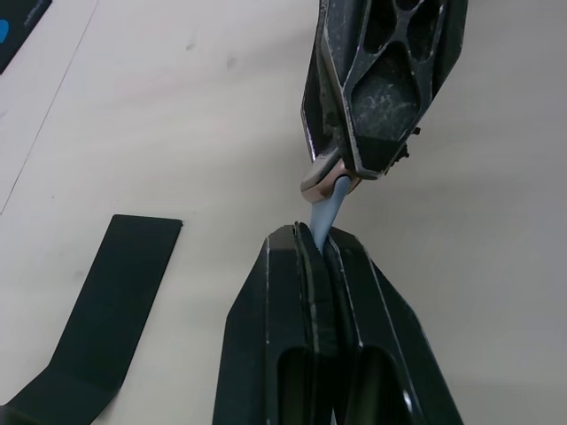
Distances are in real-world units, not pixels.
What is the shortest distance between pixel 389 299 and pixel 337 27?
5.3 cm

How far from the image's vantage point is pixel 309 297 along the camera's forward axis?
0.06 m

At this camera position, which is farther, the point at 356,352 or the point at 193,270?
the point at 193,270

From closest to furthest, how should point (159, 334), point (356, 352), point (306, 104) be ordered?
1. point (356, 352)
2. point (306, 104)
3. point (159, 334)

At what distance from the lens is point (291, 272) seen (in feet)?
0.22

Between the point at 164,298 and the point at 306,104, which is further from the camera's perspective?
the point at 164,298

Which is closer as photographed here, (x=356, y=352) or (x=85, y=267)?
(x=356, y=352)

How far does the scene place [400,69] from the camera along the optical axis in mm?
70

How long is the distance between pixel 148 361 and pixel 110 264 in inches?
3.11

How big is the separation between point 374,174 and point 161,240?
18.7 centimetres

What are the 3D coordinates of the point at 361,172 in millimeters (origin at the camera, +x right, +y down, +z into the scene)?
(17, -8, 76)

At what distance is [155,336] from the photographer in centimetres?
19.9

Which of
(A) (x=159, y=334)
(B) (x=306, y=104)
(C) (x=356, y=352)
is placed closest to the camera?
(C) (x=356, y=352)

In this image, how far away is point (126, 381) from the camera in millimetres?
193

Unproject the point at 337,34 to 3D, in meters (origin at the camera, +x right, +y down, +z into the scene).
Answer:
(0.011, -0.035, 0.068)

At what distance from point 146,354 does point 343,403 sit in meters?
0.17

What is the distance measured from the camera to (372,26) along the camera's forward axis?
69 mm

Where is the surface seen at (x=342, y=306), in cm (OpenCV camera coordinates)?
(1.1, 1.7, 6.3)

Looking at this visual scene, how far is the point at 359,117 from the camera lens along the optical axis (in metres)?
0.07

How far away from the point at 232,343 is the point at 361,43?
0.06 metres

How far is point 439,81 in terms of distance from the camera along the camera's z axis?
7.3cm

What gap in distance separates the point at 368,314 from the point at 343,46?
5.1cm

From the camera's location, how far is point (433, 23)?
6.9 centimetres
